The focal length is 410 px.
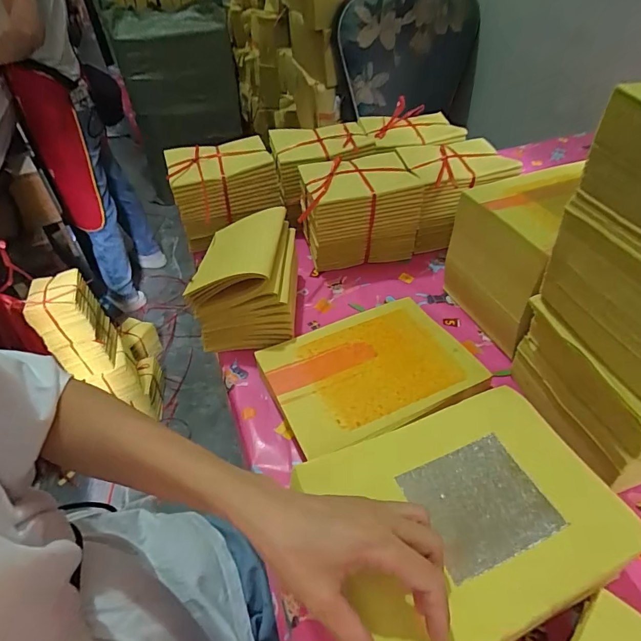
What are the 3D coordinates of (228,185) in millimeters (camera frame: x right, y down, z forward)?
(-146, -214, 647)

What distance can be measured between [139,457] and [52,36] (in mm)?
1391

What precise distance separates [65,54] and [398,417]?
1.535 metres

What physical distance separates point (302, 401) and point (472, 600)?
0.760 ft

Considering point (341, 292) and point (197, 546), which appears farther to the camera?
point (341, 292)

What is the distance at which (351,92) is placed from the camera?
1.202 m

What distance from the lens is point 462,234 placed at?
1.782 ft

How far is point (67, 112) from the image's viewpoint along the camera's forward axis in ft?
4.215

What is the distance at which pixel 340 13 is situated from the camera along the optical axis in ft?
3.513

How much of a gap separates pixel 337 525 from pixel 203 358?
4.090 feet

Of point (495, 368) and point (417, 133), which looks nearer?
point (495, 368)

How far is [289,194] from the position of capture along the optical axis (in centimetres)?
67.8

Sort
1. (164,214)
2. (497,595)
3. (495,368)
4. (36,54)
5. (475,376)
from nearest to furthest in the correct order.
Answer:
(497,595) → (475,376) → (495,368) → (36,54) → (164,214)

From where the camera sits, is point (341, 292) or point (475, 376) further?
point (341, 292)

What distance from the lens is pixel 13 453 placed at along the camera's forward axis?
11.60 inches

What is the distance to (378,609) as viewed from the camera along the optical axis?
0.930 feet

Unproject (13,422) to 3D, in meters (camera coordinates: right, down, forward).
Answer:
(-0.216, 0.072, 0.288)

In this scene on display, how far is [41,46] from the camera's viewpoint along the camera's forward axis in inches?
45.12

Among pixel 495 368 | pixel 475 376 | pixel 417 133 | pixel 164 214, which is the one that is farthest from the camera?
pixel 164 214

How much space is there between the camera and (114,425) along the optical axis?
0.311 meters

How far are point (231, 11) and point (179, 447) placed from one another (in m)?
2.348

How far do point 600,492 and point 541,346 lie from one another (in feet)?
0.515

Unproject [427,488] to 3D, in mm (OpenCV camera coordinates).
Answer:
(90, 141, 343)
